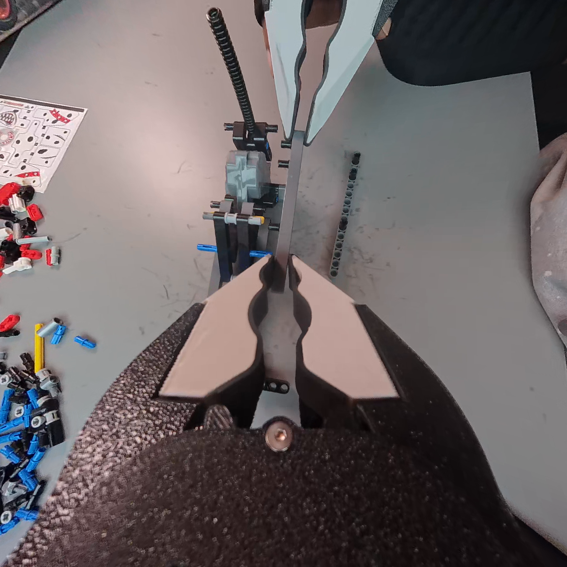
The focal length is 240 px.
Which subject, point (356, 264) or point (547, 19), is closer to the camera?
point (356, 264)

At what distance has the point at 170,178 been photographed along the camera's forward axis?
22.9 centimetres

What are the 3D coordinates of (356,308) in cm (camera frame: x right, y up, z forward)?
(2.9, -1.0, 9.5)

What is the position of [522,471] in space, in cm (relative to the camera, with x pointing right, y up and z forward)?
(15.3, -12.0, 15.2)

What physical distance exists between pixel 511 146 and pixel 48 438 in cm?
44.2

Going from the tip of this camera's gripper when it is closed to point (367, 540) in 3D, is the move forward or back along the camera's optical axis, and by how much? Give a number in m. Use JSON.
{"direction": "back", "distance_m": 0.114}

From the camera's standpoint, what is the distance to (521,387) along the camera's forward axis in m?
0.164

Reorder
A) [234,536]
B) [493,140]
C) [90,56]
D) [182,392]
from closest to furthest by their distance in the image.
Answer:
[234,536], [182,392], [493,140], [90,56]

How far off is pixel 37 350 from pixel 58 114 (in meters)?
0.252

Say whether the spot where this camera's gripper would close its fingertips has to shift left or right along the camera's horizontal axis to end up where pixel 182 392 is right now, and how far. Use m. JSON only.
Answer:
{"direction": "left", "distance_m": 0.027}

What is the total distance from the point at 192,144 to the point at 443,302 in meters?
0.268

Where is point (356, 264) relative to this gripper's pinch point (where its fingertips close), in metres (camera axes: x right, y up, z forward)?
(0.060, 0.001, 0.043)

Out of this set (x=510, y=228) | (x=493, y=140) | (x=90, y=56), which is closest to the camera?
(x=510, y=228)

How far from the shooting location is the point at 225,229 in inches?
6.33

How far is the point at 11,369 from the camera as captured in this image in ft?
0.615

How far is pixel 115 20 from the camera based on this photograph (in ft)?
0.957

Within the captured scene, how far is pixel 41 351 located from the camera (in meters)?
0.192

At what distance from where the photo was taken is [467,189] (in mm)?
204

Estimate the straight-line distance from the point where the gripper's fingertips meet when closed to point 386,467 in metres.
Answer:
0.119

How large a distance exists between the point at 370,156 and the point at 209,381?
233mm

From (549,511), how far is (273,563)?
22.1 cm

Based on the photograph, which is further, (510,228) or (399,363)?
(510,228)

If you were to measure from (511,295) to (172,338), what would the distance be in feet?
0.763

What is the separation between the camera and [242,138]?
0.170m

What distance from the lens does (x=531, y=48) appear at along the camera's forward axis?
21.5 cm

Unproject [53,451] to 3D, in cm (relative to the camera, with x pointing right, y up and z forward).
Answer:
(-16.9, -12.4, 17.5)

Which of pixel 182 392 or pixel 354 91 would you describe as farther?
pixel 354 91
